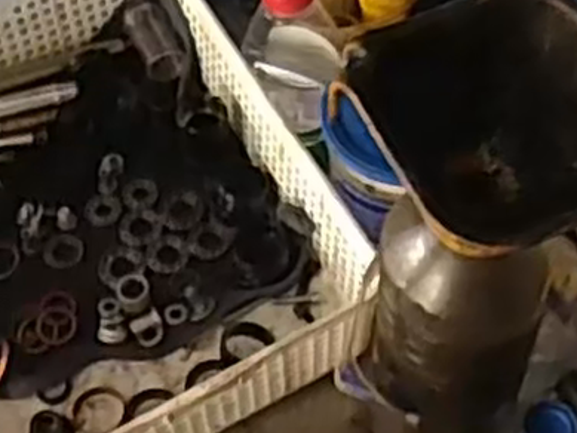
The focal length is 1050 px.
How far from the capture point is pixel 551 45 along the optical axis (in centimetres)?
38.0

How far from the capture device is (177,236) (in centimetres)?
68.7

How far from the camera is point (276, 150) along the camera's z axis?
25.87 inches

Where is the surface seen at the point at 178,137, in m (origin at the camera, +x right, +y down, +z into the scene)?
(-0.074, -0.053, 0.718)

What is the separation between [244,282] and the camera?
662 mm

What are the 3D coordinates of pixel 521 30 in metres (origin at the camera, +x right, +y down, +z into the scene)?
(0.085, -0.068, 0.385)

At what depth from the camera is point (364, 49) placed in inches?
14.16

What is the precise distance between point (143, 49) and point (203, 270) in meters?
0.17

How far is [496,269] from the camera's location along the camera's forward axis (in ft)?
1.35

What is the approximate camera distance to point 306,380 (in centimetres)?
61.3

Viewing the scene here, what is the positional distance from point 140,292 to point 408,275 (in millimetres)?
261

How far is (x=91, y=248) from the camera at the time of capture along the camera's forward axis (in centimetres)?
68.6

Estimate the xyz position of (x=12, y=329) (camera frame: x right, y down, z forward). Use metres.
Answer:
(-0.169, 0.070, 0.650)

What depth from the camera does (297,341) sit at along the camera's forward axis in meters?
0.58

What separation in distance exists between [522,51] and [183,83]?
1.269ft
